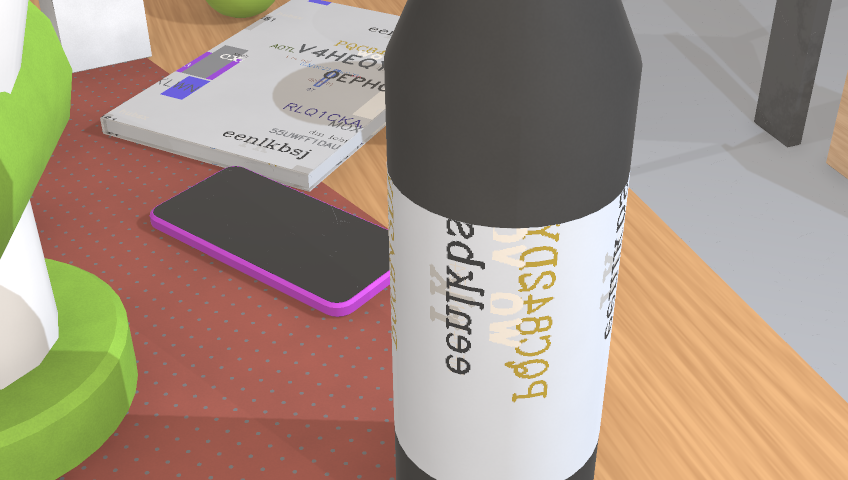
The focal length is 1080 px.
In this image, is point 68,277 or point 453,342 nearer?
point 453,342

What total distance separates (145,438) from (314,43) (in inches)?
14.71

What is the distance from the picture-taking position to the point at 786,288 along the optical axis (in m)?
2.054

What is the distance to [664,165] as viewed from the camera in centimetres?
243.7

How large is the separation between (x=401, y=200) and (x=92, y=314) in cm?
19.7

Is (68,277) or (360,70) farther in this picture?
(360,70)

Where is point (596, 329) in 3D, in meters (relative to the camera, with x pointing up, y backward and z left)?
(-0.029, -0.346, -0.055)

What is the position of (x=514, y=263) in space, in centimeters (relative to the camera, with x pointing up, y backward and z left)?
(-0.7, -31.5, -2.6)

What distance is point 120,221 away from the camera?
1.925ft

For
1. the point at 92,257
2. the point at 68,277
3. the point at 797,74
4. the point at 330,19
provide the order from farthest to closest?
the point at 797,74
the point at 330,19
the point at 92,257
the point at 68,277

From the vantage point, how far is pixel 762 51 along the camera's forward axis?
115.71 inches

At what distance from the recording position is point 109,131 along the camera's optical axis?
26.31 inches

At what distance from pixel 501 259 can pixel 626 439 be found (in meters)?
0.166

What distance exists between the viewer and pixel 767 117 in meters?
2.544

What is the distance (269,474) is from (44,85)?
17.5 cm

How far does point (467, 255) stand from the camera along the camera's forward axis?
0.317 meters

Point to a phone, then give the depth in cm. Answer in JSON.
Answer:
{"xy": [281, 238], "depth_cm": 55.8}

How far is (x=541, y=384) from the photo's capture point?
0.344m
